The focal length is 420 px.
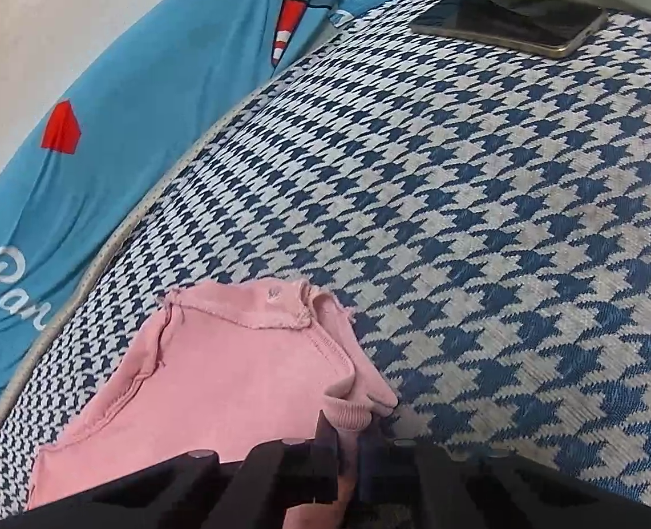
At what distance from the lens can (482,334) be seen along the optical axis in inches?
6.21

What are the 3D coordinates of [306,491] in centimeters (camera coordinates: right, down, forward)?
(-0.4, 4.8, 8.1)

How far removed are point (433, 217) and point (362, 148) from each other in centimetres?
8.8

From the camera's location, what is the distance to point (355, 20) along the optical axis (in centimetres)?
44.1

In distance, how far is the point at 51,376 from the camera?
352 mm

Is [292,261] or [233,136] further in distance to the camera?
[233,136]

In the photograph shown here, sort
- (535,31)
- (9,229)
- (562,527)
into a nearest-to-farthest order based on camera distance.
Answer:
(562,527) < (535,31) < (9,229)

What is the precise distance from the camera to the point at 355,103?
31.0 cm

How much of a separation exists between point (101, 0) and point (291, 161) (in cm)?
36.8

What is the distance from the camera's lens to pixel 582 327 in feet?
0.441

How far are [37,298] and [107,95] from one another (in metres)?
0.235

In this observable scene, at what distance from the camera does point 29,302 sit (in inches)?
15.73

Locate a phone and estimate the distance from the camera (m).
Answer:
(508, 21), 0.261 m

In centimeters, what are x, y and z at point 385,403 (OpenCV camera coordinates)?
(2.3, 5.2, 15.3)

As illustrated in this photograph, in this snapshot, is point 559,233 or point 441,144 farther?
point 441,144

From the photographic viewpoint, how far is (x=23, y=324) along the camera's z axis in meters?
0.402

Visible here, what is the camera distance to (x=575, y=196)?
16.9 cm

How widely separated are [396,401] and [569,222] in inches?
4.23
